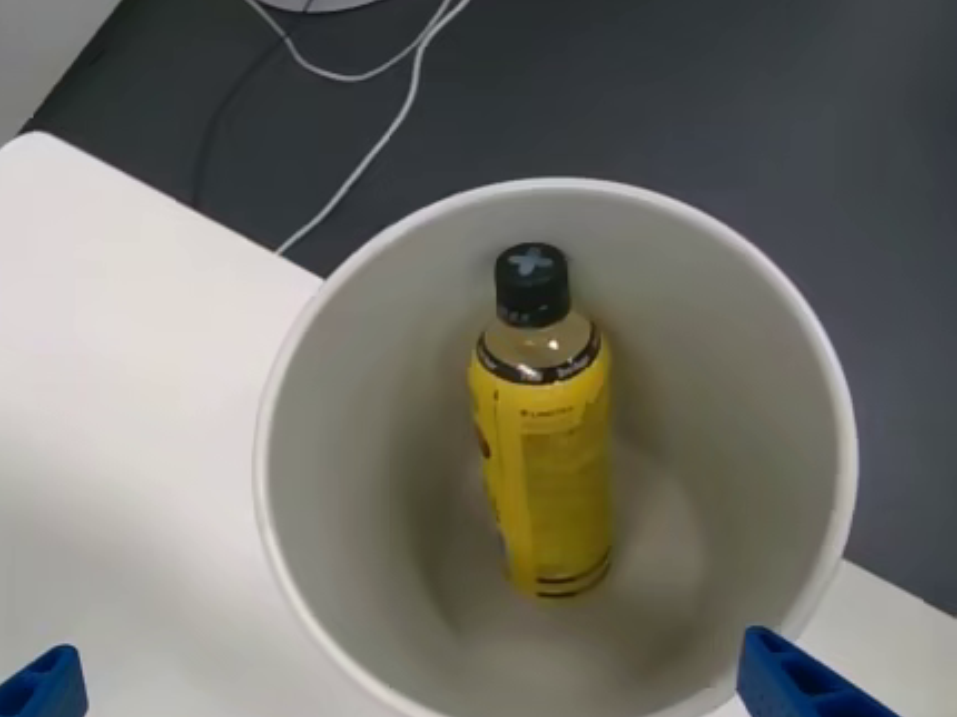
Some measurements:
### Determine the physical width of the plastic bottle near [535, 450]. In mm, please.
61 mm

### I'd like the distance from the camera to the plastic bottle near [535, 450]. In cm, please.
38.8 cm

